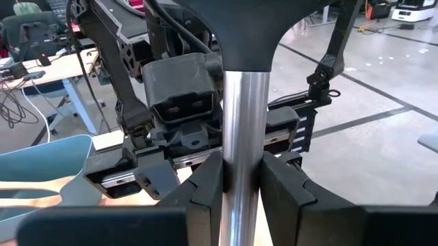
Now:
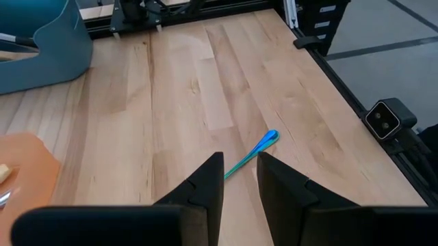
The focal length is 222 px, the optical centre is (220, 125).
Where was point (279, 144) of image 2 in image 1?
out of view
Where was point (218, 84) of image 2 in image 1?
hidden
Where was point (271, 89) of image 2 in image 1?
hidden
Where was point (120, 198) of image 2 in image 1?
out of view
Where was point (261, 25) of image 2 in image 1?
hidden
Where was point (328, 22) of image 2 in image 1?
[304, 128]
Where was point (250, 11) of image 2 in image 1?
hidden
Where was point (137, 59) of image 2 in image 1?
hidden
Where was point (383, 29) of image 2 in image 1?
[355, 105]
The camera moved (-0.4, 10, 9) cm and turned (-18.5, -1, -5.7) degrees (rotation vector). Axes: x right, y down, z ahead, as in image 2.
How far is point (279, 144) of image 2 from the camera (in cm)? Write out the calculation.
Same point in image 1: out of view, so can't triangulate
Depth by eye ≈ 33.9 cm
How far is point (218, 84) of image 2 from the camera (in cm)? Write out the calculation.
Same point in image 1: hidden, so can't triangulate
Depth by eye ≈ 42.8 cm
